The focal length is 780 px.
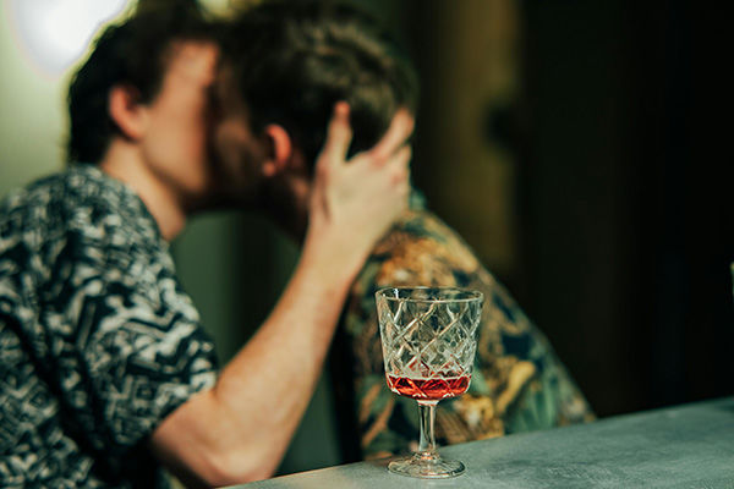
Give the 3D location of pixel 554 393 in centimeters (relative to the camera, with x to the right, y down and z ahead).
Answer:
(30, 23, 123)

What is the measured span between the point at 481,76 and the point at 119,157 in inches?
70.5

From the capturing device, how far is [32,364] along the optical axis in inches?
41.5

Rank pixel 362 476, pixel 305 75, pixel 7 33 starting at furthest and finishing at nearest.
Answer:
pixel 7 33 → pixel 305 75 → pixel 362 476

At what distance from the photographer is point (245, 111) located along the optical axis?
4.50ft

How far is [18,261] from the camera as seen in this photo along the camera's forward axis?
1050mm

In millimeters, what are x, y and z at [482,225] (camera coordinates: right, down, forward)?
(434, -71, 2936)

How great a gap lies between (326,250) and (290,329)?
16 cm

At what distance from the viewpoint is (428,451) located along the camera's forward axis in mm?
663

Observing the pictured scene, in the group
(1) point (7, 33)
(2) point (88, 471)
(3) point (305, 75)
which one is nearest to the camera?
(2) point (88, 471)

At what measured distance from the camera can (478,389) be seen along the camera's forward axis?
105cm

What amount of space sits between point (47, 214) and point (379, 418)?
54 centimetres

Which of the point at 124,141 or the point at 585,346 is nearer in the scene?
the point at 124,141

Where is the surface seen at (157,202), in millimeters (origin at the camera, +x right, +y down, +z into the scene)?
(-388, -78, 1444)

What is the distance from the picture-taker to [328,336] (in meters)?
1.09

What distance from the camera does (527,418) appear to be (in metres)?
1.17

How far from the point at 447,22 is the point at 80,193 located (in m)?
2.18

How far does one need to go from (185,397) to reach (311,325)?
0.67ft

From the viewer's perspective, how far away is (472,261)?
128 cm

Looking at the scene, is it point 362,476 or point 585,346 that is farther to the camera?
point 585,346

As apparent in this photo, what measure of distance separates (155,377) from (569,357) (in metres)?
2.13

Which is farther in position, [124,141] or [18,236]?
[124,141]

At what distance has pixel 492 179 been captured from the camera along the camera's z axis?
9.63 ft
